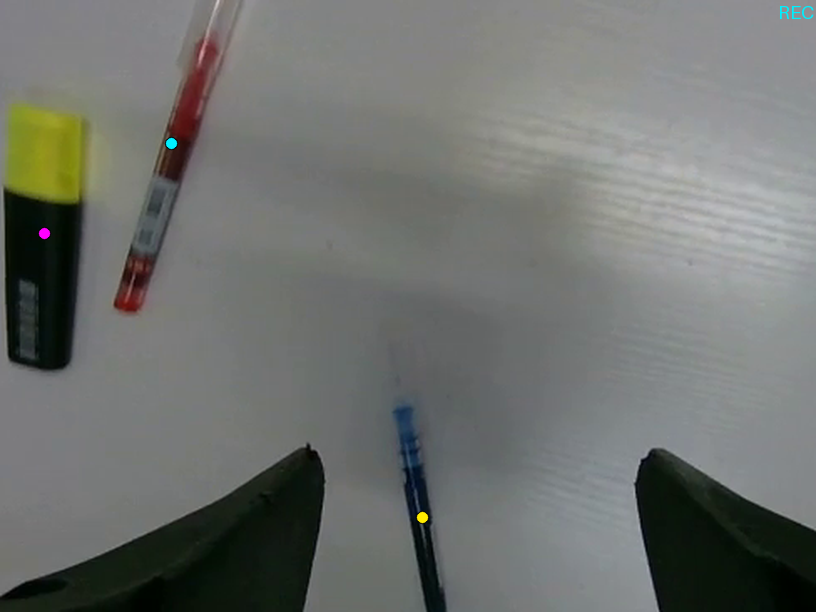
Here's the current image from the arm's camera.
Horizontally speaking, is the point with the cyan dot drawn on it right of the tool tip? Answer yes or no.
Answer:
no
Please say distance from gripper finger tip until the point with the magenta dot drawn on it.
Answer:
approximately 21.4 centimetres
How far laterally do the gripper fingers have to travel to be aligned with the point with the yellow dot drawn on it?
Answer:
2.7 centimetres left
